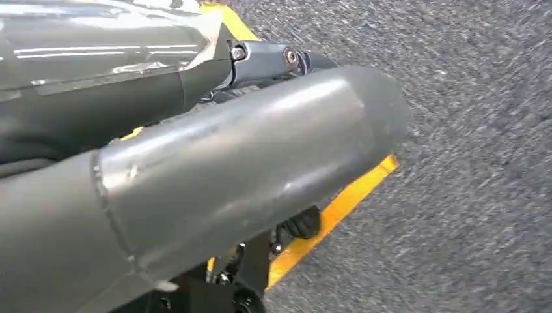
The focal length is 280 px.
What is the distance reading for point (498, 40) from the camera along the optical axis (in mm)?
423

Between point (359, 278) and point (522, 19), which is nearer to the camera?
point (522, 19)

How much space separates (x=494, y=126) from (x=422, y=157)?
0.115 m

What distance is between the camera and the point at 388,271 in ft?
1.799

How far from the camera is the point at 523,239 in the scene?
455mm

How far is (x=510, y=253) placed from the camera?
18.31 inches

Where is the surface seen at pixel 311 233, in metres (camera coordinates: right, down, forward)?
(0.063, 0.155, 0.573)

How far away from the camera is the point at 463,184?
18.66 inches

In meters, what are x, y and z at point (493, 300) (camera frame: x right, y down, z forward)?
(0.375, 0.252, 0.487)

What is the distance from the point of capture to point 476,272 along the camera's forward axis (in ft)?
1.605

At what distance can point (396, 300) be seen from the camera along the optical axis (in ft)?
1.812

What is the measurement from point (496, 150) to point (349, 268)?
0.346m

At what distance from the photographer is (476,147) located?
0.457 meters

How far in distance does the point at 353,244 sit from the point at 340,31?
1.347 ft

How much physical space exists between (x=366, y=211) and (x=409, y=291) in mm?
177

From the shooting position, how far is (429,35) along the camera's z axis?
0.454m

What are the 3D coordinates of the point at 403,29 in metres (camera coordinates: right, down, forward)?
(0.208, -0.217, 0.466)

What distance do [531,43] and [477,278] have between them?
0.392m

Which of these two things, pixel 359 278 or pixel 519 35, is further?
pixel 359 278

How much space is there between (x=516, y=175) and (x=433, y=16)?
0.289m
